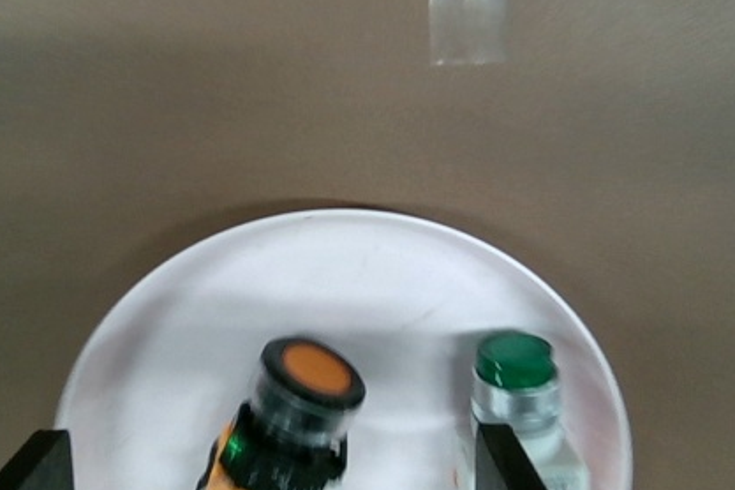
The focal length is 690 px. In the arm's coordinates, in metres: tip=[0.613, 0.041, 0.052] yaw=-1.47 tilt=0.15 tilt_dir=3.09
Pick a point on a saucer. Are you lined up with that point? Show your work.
Saucer: at (334, 281)
Spot straight below the gripper: (287, 373)
Error right in the image ≈ 0.014 m
Error up in the image ≈ 0.019 m
Image right, in the arm's axes = (cos(yaw), sin(yaw)) = (cos(-1.47), sin(-1.47)) = (0.101, -0.995)
Image up, in the arm's axes = (-sin(yaw), cos(yaw)) = (0.995, 0.101)
Move = error right × image right + error up × image up = 0.014 × (0.101, -0.995) + 0.019 × (0.995, 0.101) = (0.020, -0.012) m
New position = tip + move = (0.613, 0.041) + (0.020, -0.012) = (0.633, 0.029) m
Distance to move = √(0.020² + (-0.012)²) = 0.023 m
Lined up (within 0.02 m)? 0.023 ≥ 0.02, so no
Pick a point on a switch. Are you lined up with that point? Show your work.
Switch: at (289, 432)
Spot straight below the gripper: (287, 373)
Error right in the image ≈ 0.000 m
Error up in the image ≈ -0.017 m
Image right, in the arm's axes = (cos(yaw), sin(yaw)) = (cos(-1.47), sin(-1.47)) = (0.101, -0.995)
Image up, in the arm's axes = (-sin(yaw), cos(yaw)) = (0.995, 0.101)
Move = error right × image right + error up × image up = 0.000 × (0.101, -0.995) + (-0.017) × (0.995, 0.101) = (-0.017, -0.002) m
New position = tip + move = (0.613, 0.041) + (-0.017, -0.002) = (0.596, 0.039) m
Distance to move = √((-0.017)² + (-0.002)²) = 0.017 m
Lined up (within 0.02 m)? 0.017 < 0.02, so yes
